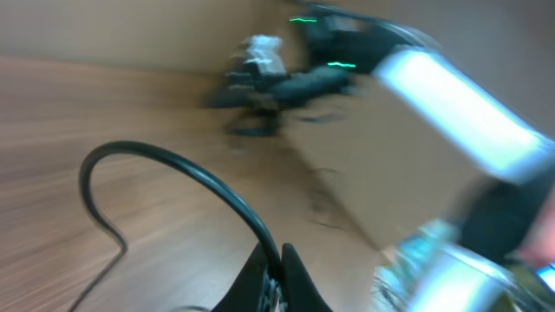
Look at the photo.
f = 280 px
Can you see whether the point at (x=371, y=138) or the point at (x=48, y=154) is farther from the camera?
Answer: The point at (x=371, y=138)
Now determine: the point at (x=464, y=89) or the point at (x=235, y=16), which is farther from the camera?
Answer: The point at (x=235, y=16)
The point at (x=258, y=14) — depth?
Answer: Roughly 31.8 inches
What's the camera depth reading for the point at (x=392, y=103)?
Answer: Roughly 31.3 inches
